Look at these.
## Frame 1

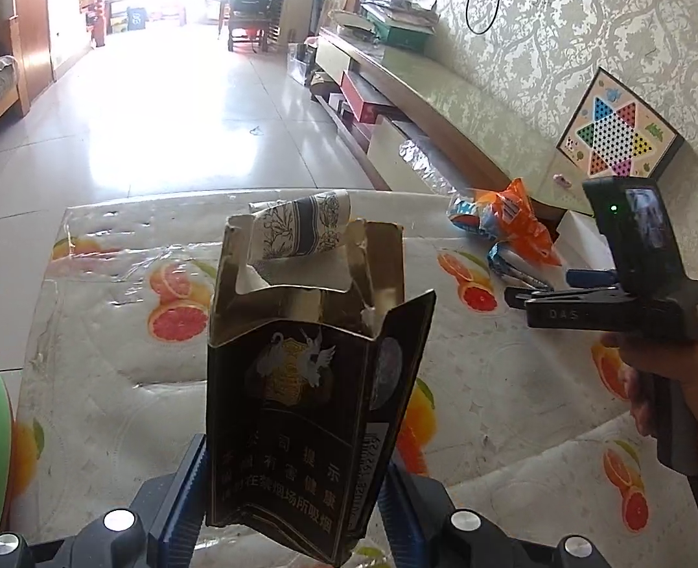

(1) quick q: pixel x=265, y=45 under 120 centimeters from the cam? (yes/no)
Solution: no
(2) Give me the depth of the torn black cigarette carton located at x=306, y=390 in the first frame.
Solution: about 9.3 centimeters
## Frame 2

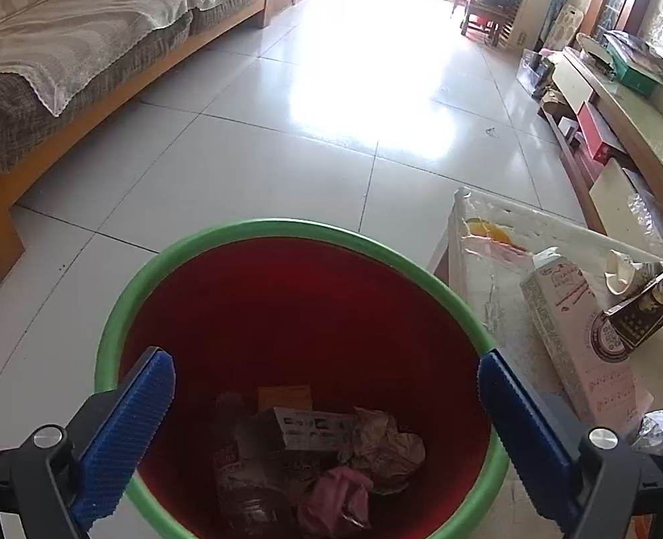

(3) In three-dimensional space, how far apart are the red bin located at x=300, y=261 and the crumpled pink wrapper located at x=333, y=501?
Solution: about 18.2 centimeters
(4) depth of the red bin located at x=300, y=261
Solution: about 30.7 centimeters
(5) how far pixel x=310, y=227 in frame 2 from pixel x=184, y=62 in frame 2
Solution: about 156.8 centimeters
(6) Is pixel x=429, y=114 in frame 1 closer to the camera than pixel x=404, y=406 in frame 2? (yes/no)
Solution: no
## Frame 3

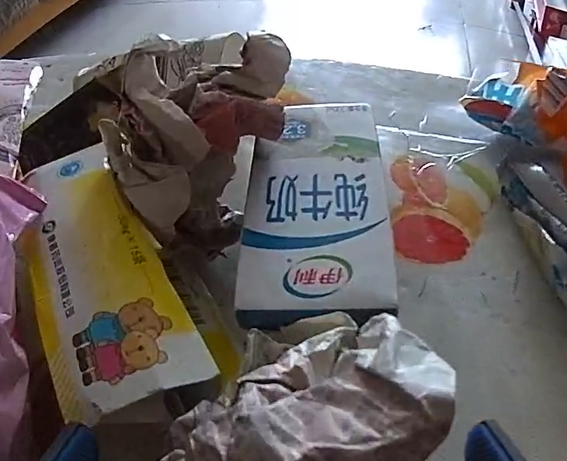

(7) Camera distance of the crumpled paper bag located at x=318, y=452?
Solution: about 7.7 centimeters
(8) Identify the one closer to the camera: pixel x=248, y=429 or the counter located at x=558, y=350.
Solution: pixel x=248, y=429
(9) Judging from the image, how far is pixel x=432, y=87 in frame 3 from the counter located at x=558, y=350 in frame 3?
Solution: about 19.3 centimeters
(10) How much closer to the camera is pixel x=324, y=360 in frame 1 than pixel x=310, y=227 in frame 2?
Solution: 20.5 centimeters
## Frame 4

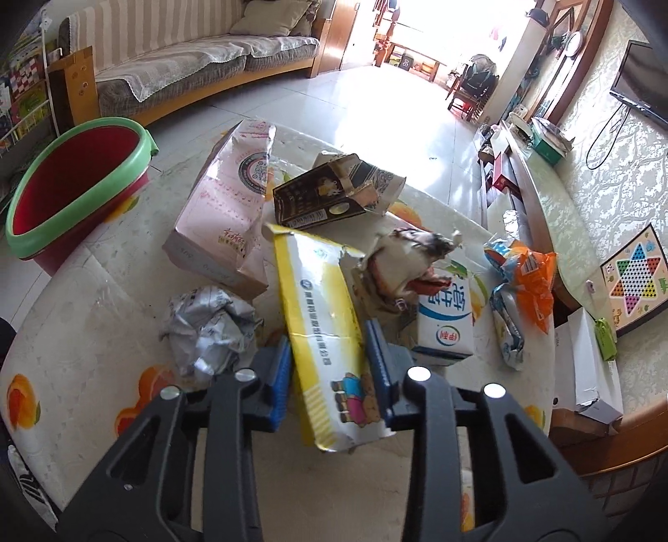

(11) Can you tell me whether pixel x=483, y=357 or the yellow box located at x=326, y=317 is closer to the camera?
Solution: the yellow box located at x=326, y=317
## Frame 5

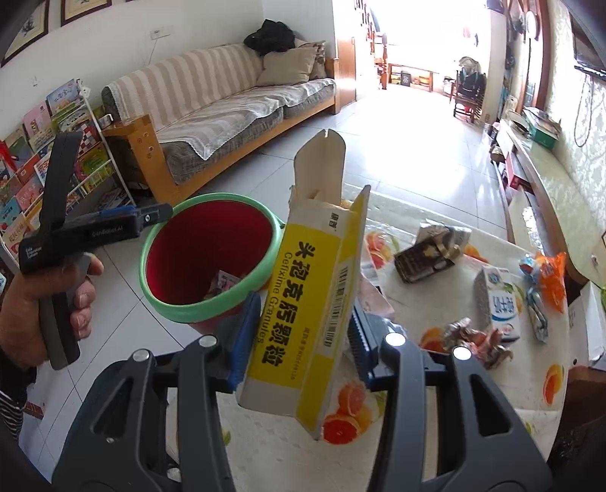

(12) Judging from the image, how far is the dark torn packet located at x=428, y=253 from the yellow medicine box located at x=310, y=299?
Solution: about 25.1 centimeters
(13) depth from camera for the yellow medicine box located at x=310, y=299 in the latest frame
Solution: about 9.7 centimeters
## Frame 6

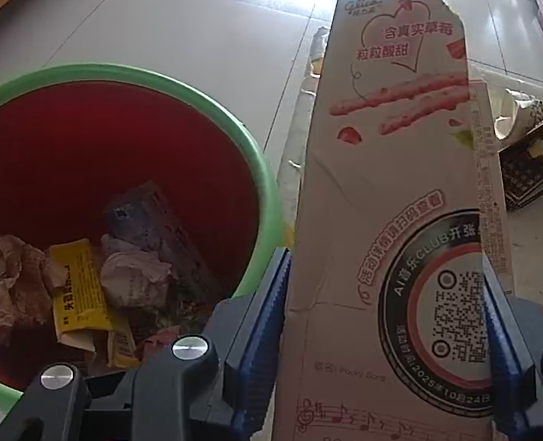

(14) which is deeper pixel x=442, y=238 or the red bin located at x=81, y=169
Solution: the red bin located at x=81, y=169
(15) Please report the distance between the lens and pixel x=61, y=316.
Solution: about 30.3 centimeters
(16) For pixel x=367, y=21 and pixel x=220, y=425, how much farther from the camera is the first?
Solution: about 4.6 centimeters
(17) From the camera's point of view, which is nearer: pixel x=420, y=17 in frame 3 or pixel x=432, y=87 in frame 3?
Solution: pixel x=432, y=87 in frame 3
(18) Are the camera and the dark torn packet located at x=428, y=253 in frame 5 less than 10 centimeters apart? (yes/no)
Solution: no
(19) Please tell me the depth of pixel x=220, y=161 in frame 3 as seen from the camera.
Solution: about 16.3 centimeters
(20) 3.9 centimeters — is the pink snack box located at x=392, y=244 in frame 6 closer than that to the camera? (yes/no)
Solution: no
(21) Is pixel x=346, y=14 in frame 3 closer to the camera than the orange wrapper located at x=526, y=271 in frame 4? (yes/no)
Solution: no
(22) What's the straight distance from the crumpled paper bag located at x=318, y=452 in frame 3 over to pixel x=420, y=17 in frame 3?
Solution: about 168.1 centimeters
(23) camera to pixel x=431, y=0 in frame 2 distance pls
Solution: about 349.7 centimeters
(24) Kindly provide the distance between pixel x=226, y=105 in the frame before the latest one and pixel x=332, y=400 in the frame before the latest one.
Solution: about 158.8 centimeters
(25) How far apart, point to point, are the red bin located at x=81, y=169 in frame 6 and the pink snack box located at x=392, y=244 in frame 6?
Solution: about 32.6 centimeters
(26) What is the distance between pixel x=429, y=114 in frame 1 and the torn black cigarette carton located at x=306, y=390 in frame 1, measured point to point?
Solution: about 98.9 centimeters
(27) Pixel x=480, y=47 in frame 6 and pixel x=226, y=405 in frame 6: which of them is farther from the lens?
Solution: pixel x=480, y=47 in frame 6
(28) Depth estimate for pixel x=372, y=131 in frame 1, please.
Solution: about 126.2 centimeters
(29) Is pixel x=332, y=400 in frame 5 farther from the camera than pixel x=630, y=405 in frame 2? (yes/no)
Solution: no
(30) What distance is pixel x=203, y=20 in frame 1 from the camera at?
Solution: about 347.8 centimeters
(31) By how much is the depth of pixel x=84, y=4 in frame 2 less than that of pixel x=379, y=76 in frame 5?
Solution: 207.2 centimeters
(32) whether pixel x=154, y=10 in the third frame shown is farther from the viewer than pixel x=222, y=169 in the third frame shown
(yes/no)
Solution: yes
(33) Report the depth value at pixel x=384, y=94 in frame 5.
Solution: about 281.1 centimeters
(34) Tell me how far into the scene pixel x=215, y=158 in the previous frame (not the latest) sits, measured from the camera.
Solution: about 105.1 centimeters
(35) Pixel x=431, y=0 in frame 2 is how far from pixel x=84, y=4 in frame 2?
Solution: about 376.1 centimeters
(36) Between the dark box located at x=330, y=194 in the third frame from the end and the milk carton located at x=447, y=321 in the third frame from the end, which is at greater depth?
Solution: the dark box
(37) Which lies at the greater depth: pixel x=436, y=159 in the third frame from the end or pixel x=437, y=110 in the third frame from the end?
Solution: pixel x=437, y=110 in the third frame from the end
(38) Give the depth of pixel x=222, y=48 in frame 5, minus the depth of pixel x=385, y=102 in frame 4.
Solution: -52.3 centimeters
